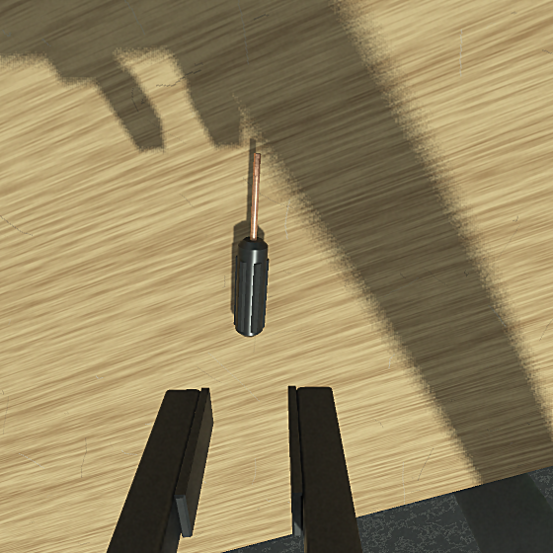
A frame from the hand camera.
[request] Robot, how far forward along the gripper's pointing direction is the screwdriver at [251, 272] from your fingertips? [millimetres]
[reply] About 93 millimetres.
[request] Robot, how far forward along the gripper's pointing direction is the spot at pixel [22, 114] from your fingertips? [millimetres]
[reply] About 107 millimetres.
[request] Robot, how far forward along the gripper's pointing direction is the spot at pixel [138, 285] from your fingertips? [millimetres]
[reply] About 108 millimetres.
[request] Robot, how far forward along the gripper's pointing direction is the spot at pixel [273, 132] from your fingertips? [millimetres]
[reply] About 110 millimetres.
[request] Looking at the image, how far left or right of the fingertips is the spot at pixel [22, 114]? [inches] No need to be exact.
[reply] Should be 4 inches left.
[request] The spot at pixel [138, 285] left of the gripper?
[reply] yep
